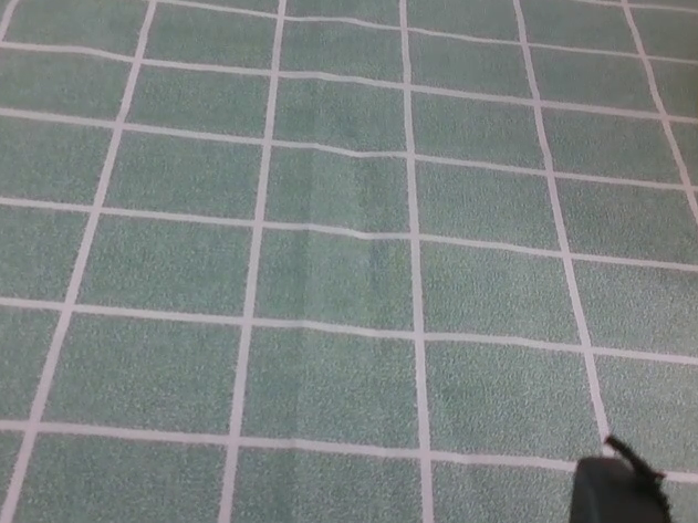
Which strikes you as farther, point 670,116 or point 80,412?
point 670,116

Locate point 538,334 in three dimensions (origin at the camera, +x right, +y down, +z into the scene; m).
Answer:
(0.054, 0.021, 0.287)

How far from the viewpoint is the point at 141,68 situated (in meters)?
0.363

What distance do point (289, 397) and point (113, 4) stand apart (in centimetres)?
20.5

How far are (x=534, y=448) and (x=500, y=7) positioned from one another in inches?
9.19

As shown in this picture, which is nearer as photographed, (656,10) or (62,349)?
(62,349)

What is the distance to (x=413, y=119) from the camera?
14.13 inches

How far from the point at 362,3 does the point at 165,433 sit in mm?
233

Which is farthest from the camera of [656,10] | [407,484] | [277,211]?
[656,10]

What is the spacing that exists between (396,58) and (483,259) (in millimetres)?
114

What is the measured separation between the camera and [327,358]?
0.270 m

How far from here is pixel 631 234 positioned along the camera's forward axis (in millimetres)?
327

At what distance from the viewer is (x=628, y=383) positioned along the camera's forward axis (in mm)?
278

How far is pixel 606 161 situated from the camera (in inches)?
14.02

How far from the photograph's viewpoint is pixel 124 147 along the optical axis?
0.328m

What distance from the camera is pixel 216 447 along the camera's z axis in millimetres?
246

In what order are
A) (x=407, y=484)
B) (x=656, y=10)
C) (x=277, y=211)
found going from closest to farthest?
(x=407, y=484) → (x=277, y=211) → (x=656, y=10)

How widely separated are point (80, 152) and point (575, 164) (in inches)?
6.66

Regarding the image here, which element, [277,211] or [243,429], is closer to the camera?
[243,429]

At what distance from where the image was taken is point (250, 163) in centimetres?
33.0

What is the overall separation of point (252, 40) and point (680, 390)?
0.679ft

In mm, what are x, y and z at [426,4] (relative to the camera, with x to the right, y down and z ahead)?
(33, -108, 422)

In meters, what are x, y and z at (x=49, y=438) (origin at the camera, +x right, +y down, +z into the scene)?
(-0.073, 0.043, 0.242)
